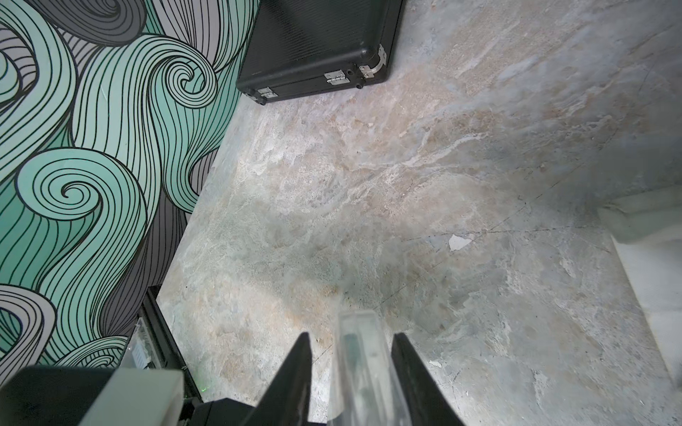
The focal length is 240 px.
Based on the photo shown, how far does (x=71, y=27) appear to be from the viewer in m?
0.401

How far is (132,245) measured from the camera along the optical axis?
0.545 metres

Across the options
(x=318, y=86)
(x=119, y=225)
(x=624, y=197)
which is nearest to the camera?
(x=624, y=197)

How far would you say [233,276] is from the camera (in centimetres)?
42.4

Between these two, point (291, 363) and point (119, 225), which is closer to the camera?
point (291, 363)

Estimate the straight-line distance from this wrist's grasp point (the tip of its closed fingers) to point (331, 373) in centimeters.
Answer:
22.6

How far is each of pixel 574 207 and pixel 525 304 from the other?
0.284ft

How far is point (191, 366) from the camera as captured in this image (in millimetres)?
427

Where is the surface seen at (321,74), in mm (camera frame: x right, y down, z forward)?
(-34, -184, 346)

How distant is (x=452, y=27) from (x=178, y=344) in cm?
67.2

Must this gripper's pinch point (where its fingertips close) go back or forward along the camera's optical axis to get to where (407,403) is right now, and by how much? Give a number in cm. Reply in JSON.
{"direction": "back", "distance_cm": 2.4}

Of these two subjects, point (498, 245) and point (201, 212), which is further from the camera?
point (201, 212)

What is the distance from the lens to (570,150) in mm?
212

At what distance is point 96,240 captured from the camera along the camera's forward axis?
1.636 ft

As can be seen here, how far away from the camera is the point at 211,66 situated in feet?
1.832

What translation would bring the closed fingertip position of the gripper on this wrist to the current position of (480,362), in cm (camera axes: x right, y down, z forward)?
(11.9, 7.5, 11.7)

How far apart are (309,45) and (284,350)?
0.407m

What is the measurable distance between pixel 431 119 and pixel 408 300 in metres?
0.198

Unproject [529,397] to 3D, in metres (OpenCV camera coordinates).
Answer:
(0.147, 0.139, 0.190)

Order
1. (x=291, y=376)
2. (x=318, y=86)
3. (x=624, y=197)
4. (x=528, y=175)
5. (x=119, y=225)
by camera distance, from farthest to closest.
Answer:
(x=119, y=225), (x=318, y=86), (x=528, y=175), (x=624, y=197), (x=291, y=376)

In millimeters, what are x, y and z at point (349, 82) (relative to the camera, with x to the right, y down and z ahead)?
(6, -173, 349)

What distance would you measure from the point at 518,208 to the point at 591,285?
0.243ft

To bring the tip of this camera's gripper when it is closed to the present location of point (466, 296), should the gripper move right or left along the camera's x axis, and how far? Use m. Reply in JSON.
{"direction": "right", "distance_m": 0.115}

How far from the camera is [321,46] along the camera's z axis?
1.113ft

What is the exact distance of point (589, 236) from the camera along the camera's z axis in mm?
193

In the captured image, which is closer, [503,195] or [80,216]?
[503,195]

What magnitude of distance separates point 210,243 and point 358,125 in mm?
370
